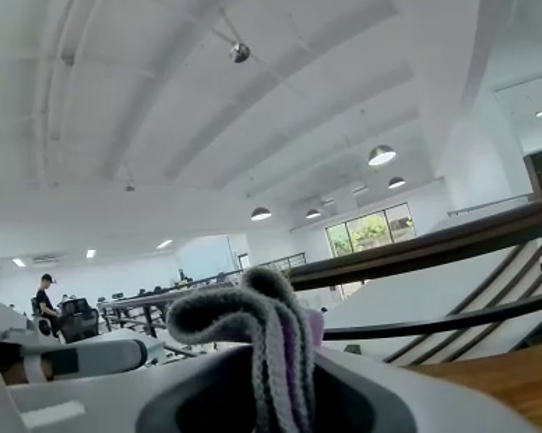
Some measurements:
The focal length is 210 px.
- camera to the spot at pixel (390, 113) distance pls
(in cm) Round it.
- 422 cm
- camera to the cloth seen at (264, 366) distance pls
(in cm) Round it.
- 8 cm
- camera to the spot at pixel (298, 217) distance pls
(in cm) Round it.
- 658 cm
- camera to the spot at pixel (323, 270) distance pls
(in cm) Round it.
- 64 cm
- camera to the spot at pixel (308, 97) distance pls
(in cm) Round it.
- 384 cm
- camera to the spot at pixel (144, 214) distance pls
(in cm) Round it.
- 543 cm
